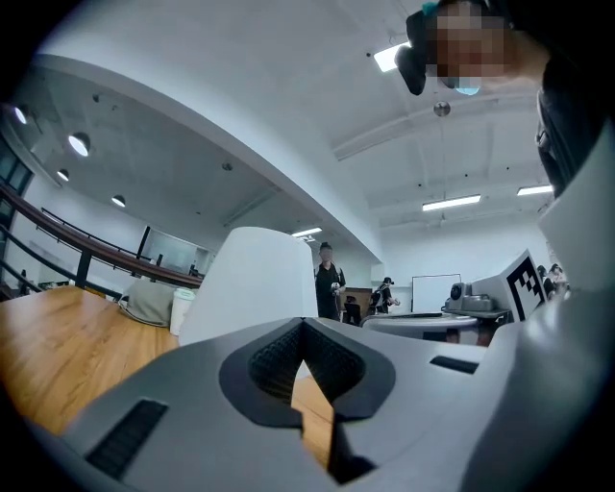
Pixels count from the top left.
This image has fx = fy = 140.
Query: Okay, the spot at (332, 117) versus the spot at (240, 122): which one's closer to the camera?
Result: The spot at (240, 122)
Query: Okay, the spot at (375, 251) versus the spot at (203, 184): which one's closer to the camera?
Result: The spot at (203, 184)
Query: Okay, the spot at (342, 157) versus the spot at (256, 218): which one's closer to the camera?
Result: The spot at (342, 157)
